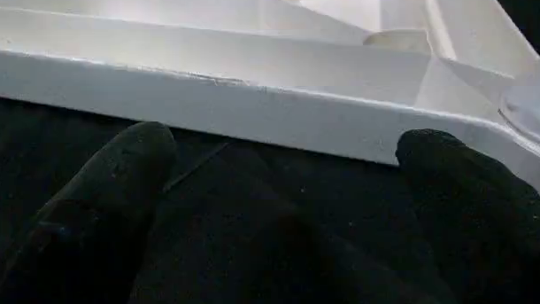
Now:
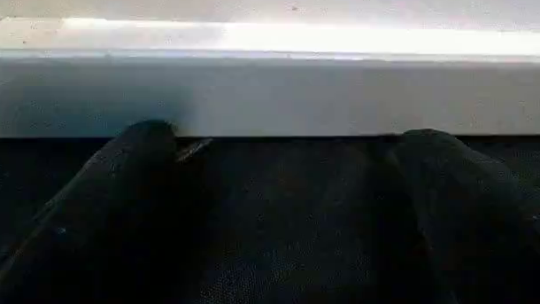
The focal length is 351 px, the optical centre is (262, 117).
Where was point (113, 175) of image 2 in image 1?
on the gripper
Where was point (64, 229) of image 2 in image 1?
on the gripper
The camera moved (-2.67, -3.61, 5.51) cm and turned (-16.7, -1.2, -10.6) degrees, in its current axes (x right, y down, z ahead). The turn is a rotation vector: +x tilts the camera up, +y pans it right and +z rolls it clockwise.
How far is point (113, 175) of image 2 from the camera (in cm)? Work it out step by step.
Match in image 1: it moves with the camera, so can't triangulate
Estimated depth ≈ 7.6 cm
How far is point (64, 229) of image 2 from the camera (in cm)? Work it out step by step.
Match in image 1: it moves with the camera, so can't triangulate
Estimated depth ≈ 6.1 cm
